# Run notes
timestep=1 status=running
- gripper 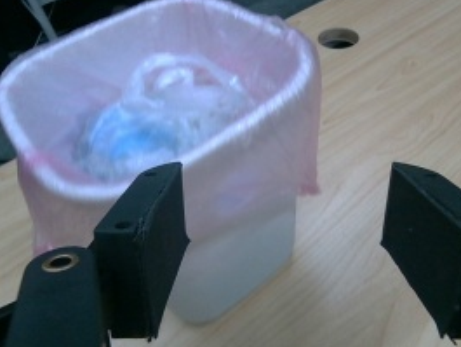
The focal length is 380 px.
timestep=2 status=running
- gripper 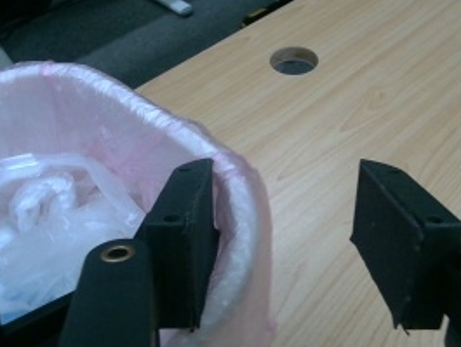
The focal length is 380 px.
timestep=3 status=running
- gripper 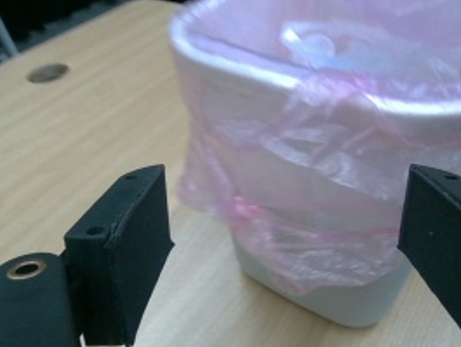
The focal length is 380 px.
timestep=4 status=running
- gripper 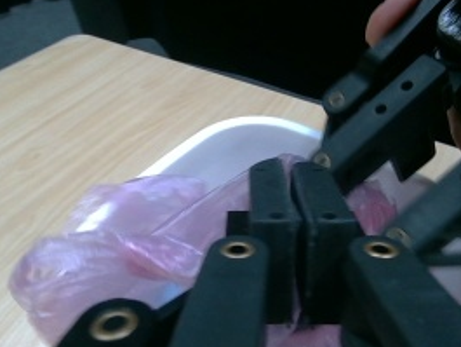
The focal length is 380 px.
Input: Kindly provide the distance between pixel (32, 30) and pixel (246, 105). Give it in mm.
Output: 2192 millimetres
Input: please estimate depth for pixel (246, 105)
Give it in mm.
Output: 467 millimetres
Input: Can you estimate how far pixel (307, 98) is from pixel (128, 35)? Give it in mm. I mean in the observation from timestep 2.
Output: 1593 millimetres
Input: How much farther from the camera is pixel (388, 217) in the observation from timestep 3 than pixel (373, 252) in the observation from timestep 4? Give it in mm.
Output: 60 millimetres
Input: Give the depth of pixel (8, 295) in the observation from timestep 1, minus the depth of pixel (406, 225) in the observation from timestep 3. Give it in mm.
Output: 191 millimetres
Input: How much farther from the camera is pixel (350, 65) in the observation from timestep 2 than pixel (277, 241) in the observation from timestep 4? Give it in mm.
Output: 298 millimetres
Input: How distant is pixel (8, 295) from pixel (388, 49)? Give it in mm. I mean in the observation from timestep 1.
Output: 445 millimetres
